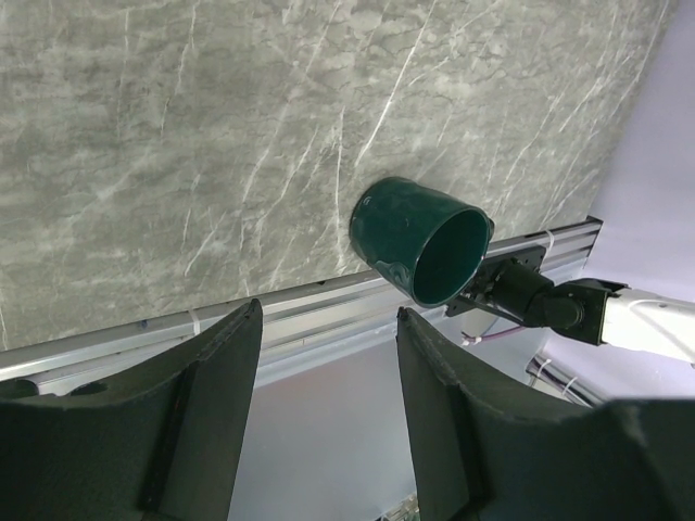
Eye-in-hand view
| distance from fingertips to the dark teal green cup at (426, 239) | 7 inches |
